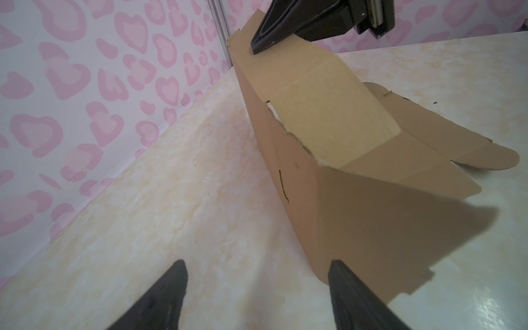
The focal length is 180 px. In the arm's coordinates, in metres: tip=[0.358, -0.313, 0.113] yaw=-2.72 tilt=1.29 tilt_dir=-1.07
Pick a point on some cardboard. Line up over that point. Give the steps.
Cardboard: pixel (360, 153)
Spot straight below the gripper: (286, 315)
Error right in the picture ≈ 0.061 m
Error up in the picture ≈ 0.034 m
Picture right, in the arm's axes = (cos(yaw), sin(yaw)) = (cos(-2.72), sin(-2.72)) = (-0.912, -0.409)
Picture up, in the arm's axes = (-sin(yaw), cos(yaw)) = (0.409, -0.912)
Move = error right × picture right + error up × picture up = 0.061 × (-0.912, -0.409) + 0.034 × (0.409, -0.912) = (-0.042, -0.056) m
New position = tip + move = (0.358, -0.313) + (-0.042, -0.056) = (0.316, -0.369) m
Length of the move = √((-0.042)² + (-0.056)²) = 0.070 m
Lined up already (within 0.02 m)? 0.070 ≥ 0.02, so no
